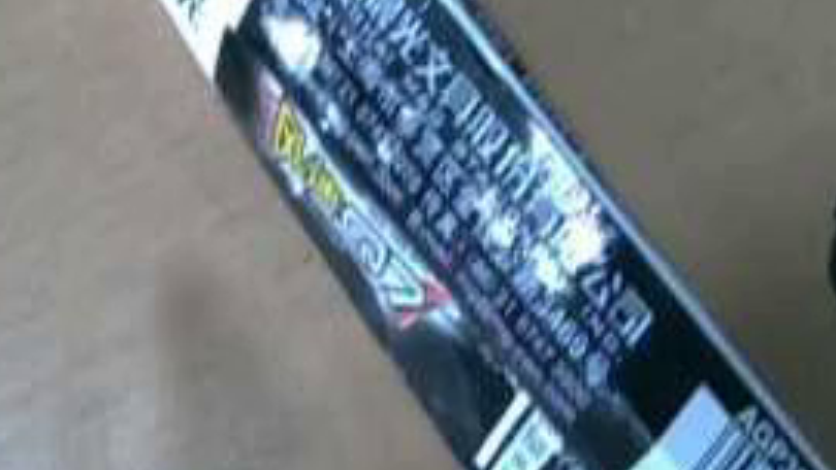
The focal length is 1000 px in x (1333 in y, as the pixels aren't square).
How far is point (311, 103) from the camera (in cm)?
13.9
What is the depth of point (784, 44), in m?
0.175
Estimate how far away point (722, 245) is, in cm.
16.8
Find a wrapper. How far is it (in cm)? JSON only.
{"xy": [552, 307], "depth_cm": 12.6}
